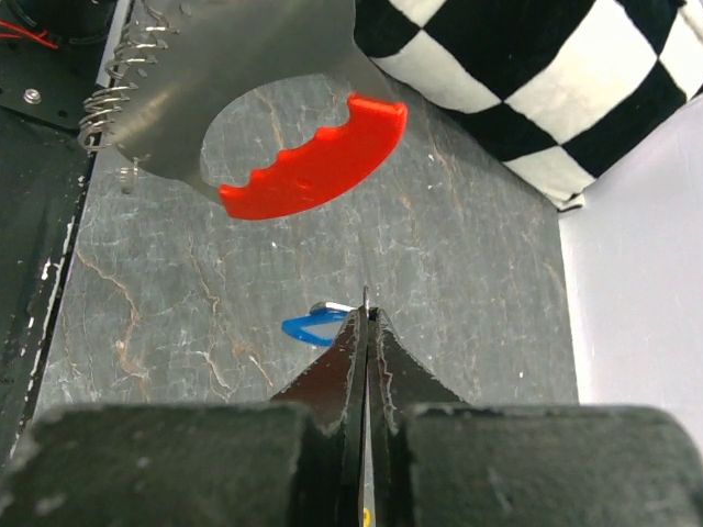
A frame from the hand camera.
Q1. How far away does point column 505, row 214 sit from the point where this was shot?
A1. Roughly 720 mm from the viewpoint.

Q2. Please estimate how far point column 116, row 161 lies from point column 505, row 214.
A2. ~539 mm

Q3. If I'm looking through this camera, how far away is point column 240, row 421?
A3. 33 mm from the camera.

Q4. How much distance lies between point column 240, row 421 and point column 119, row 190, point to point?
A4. It comes to 402 mm.

